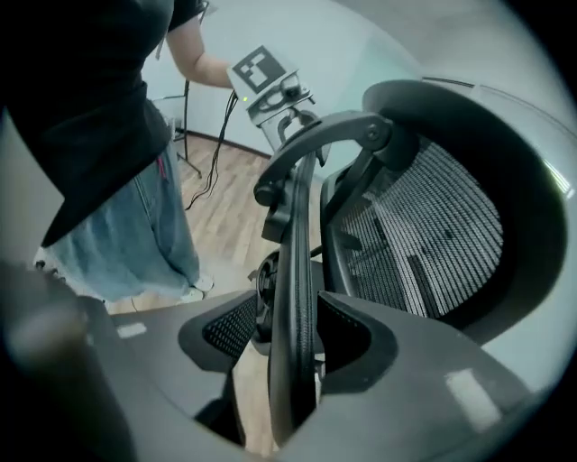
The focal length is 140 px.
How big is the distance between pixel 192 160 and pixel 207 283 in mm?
1601

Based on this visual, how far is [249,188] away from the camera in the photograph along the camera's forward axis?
5.051 ft

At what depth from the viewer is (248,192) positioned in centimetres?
149.3

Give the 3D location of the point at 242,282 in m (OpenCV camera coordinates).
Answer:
(-0.345, 0.420, 0.960)

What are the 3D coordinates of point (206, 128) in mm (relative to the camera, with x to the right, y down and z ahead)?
(-1388, -1663, 1780)

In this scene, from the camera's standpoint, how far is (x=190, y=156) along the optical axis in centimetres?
149.4

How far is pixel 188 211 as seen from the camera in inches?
42.91

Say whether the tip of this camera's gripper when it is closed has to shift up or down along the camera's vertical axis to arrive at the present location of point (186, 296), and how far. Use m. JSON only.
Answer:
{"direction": "down", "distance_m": 0.406}

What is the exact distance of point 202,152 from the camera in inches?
63.69

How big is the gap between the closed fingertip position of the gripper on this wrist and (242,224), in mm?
1213

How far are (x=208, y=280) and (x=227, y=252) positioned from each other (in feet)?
0.88

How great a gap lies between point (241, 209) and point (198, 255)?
0.60 meters

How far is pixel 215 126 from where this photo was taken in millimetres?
1765

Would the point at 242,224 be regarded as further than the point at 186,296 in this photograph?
Yes

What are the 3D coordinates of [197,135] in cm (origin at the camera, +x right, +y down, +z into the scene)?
(-157.7, -159.4, 184.0)

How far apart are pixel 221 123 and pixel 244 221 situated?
1.80m

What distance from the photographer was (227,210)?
1.26 m

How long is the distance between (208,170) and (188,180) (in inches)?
11.89

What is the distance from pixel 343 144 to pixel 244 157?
149.6cm

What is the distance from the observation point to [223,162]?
1.64 m

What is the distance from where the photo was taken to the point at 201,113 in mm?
1593
